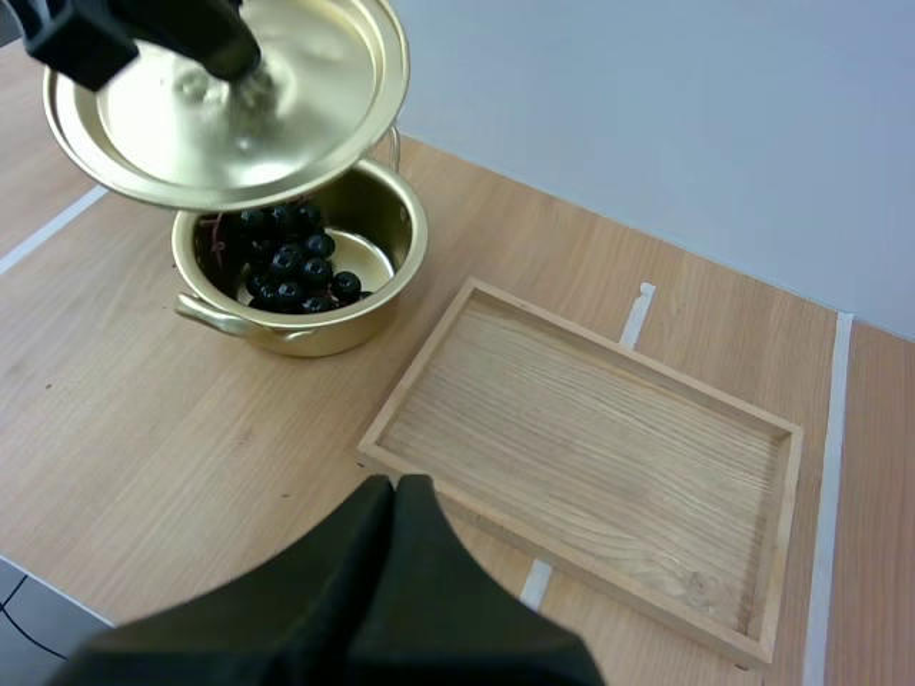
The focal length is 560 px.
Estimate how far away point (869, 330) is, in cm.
46.1
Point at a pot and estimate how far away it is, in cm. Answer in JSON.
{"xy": [308, 342], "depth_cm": 36.4}
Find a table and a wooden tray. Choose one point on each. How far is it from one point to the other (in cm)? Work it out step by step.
Table: at (130, 415), depth ≈ 35.9 cm
Wooden tray: at (572, 415), depth ≈ 38.2 cm
Offset in the image plane ≈ 29.2 cm
Depth offset = 38.2 - 35.9 = 2.3 cm
Straight-line distance = sqrt(offset in the image plane^2 + depth offset^2) = sqrt(29.2^2 + 2.3^2) = 29.3 cm
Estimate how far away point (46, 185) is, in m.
0.457
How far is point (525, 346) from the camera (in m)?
0.409
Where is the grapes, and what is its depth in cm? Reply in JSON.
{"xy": [293, 263], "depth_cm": 37.5}
